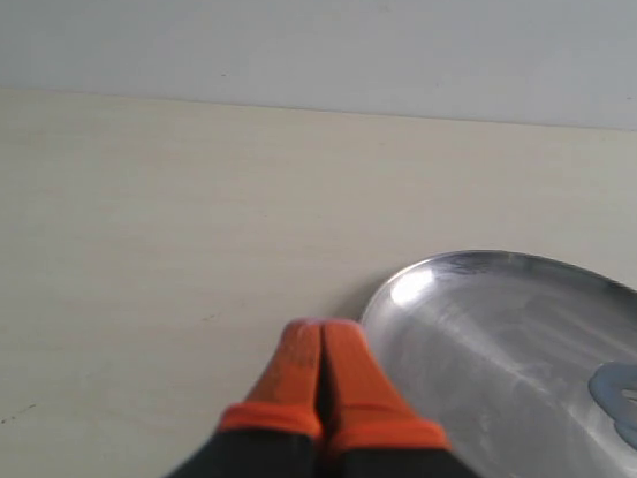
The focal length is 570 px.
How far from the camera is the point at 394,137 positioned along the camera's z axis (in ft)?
2.103

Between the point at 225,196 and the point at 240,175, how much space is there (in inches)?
1.58

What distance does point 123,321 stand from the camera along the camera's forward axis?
0.371 meters

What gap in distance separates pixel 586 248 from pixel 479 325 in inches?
6.45

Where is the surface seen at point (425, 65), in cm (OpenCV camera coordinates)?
(12.5, -20.3, 65.6)

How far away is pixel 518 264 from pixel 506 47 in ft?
1.057

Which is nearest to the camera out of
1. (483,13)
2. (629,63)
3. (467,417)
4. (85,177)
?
(467,417)

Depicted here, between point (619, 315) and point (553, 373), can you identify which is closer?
point (553, 373)

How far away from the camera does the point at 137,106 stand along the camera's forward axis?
633mm

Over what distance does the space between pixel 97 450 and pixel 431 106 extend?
0.537m

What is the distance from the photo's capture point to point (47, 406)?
0.316 metres

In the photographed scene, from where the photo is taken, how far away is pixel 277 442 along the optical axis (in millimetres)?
75

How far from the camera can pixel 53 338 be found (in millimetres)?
354

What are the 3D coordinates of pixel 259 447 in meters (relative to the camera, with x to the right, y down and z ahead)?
(-0.007, 0.026, 0.073)

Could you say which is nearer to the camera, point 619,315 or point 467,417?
point 467,417

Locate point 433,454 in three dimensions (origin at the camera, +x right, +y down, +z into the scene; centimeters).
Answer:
(1.5, 2.8, 7.5)

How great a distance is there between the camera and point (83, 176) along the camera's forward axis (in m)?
0.506

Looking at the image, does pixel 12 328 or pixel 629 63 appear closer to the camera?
pixel 12 328

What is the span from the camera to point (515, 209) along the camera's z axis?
1.769 feet

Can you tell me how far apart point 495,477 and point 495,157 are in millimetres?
399

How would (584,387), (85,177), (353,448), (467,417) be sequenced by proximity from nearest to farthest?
(353,448)
(467,417)
(584,387)
(85,177)

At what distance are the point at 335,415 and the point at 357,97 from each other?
0.615 meters

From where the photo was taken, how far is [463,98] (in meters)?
0.686
